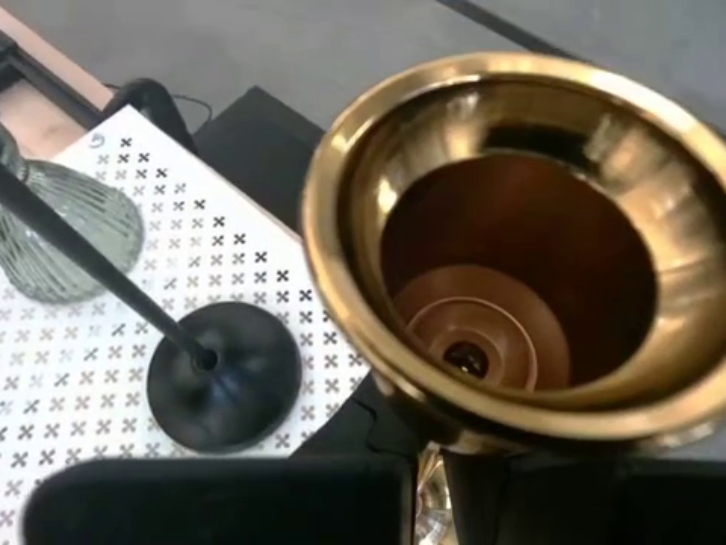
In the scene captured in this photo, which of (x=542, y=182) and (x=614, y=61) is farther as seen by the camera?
(x=614, y=61)

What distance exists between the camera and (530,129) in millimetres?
95

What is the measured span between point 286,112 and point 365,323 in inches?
37.88

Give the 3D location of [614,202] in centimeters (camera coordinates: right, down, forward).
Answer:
(4.9, -1.4, 9.4)

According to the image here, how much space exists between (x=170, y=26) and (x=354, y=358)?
1.91m

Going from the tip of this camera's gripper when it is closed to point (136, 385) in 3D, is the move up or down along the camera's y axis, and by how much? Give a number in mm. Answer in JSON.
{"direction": "down", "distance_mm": 33}

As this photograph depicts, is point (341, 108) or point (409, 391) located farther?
point (341, 108)

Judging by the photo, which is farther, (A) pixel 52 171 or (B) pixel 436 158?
(A) pixel 52 171

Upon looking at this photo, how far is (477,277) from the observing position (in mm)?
111

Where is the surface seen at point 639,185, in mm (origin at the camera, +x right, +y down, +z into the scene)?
(52, -16, 91)

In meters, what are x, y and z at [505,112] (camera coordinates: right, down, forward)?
(0.027, -0.030, 0.093)

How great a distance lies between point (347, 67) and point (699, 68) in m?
1.23

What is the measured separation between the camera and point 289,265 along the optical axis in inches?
9.87

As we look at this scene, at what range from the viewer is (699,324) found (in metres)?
0.08

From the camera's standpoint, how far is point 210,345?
0.689ft

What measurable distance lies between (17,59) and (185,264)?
42.0 cm

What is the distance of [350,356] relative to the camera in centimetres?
23.2

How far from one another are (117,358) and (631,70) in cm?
191.8

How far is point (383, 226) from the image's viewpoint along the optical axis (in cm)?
9.2

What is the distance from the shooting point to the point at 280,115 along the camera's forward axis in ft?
3.10

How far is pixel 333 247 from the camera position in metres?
0.07

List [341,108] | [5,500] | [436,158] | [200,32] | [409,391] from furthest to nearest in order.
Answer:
[200,32], [341,108], [5,500], [436,158], [409,391]

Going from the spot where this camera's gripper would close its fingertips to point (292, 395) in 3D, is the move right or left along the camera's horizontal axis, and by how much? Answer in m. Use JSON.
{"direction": "left", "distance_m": 0.046}

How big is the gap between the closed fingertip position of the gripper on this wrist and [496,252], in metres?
0.03

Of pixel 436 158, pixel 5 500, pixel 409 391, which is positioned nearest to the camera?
pixel 409 391

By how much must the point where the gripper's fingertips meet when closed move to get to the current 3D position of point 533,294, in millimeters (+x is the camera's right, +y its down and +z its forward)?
(23, -14, 0)

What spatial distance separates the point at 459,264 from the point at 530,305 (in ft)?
0.06
